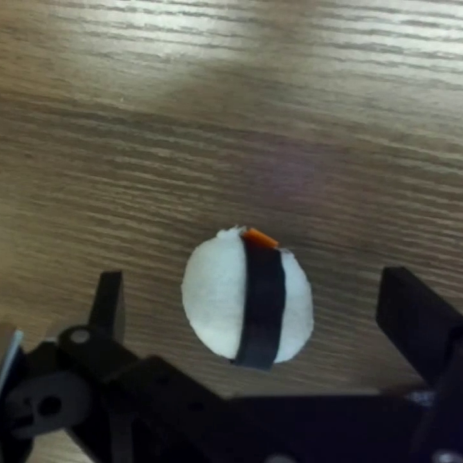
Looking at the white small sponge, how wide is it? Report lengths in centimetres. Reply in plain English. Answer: The span of the white small sponge from edge to edge is 4.2 cm.
